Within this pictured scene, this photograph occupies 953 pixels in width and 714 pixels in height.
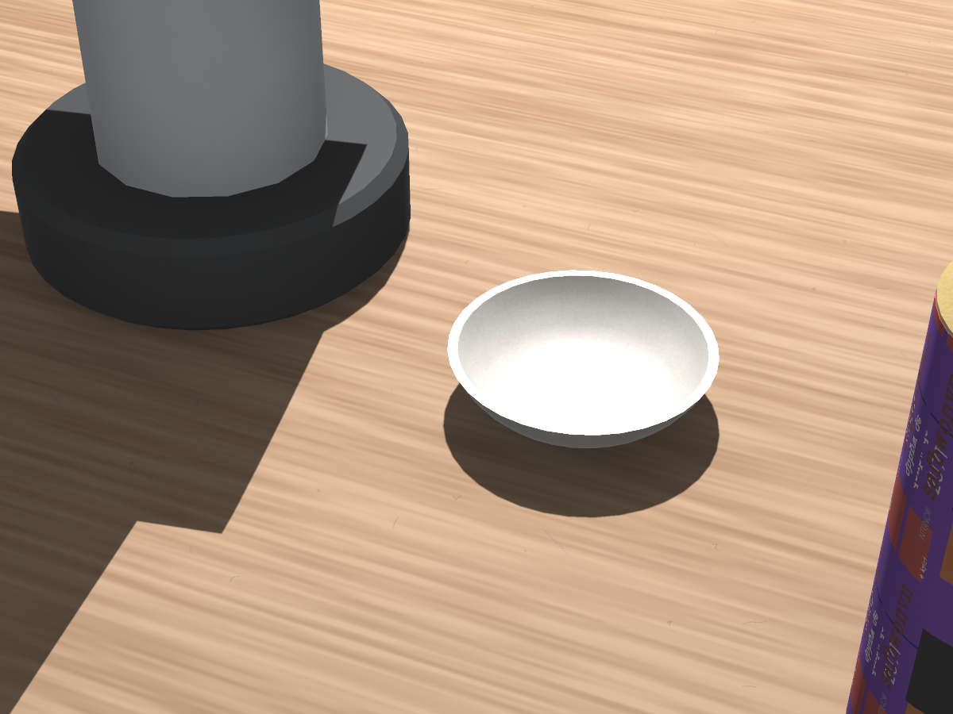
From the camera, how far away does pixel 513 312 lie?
507 millimetres

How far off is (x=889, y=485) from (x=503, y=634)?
0.124 meters

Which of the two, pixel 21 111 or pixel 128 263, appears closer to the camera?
pixel 128 263

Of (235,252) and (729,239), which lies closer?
(235,252)

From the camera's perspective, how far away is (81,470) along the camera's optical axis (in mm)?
469

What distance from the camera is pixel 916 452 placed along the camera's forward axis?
1.075 feet

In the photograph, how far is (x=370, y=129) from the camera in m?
0.554

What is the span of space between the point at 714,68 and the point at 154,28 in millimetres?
263

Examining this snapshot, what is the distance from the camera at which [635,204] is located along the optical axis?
582mm

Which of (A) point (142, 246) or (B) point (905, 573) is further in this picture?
(A) point (142, 246)

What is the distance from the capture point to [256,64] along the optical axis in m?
0.499

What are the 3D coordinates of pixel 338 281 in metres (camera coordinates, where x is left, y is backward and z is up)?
(0.044, -0.527, 0.024)

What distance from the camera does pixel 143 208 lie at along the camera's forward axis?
20.25 inches

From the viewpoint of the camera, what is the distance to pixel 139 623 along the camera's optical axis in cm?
42.2

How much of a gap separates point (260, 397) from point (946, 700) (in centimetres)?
23.1

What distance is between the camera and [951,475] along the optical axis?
12.47 inches

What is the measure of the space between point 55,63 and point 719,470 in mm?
347

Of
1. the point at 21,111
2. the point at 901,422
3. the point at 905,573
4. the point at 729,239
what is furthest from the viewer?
the point at 21,111

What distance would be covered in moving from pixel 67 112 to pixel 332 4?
0.589 ft

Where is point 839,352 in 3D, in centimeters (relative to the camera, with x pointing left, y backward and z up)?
(-11.4, -51.3, 0.1)

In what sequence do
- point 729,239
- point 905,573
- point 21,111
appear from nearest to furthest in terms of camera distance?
point 905,573 < point 729,239 < point 21,111

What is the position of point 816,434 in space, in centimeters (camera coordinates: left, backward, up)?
(-10.0, -48.2, -2.3)

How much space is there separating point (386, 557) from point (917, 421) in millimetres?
166
